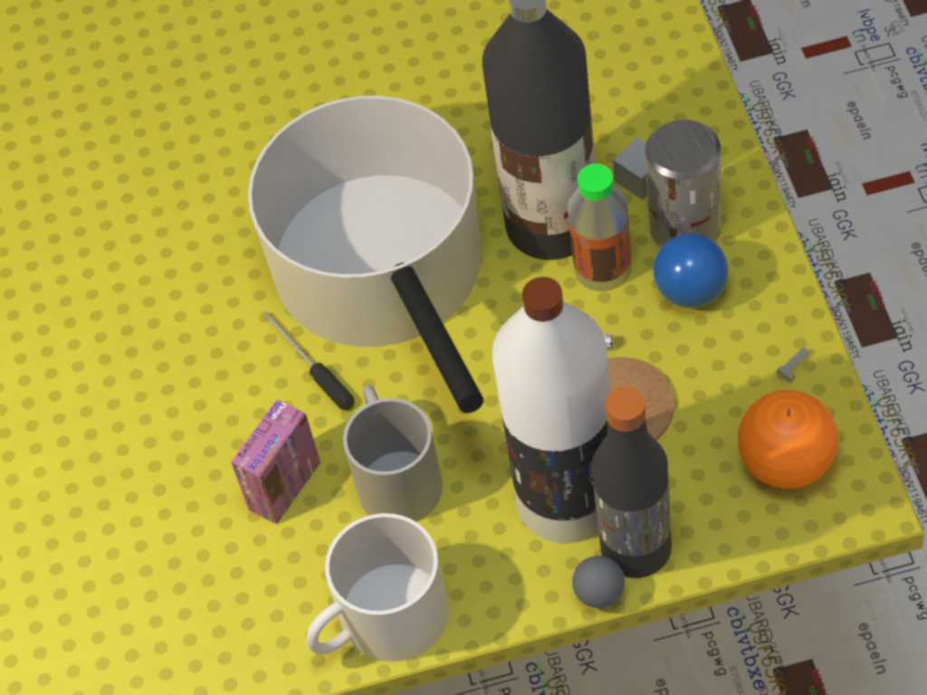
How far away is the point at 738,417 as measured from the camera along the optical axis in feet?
6.42

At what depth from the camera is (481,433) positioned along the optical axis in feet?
6.47

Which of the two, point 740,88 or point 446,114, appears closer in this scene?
point 446,114

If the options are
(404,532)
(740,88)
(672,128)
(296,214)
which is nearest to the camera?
(404,532)

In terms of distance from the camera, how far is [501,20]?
7.315 feet

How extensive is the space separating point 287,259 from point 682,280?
13.57 inches

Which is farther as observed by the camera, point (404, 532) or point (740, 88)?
point (740, 88)

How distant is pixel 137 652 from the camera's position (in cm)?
189.0

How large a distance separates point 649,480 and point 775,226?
39.5 cm

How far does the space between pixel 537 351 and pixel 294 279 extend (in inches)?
13.89

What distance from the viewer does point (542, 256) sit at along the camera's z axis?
2.06m

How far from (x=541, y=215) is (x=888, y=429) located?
0.94 meters

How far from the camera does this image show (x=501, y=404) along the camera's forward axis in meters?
1.77

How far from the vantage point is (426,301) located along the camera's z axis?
190.6 cm

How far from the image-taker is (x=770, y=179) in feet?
6.86

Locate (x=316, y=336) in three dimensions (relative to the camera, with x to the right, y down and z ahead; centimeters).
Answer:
(-13.3, -1.0, 204.6)

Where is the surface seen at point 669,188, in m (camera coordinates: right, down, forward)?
(0.180, -0.139, 1.971)
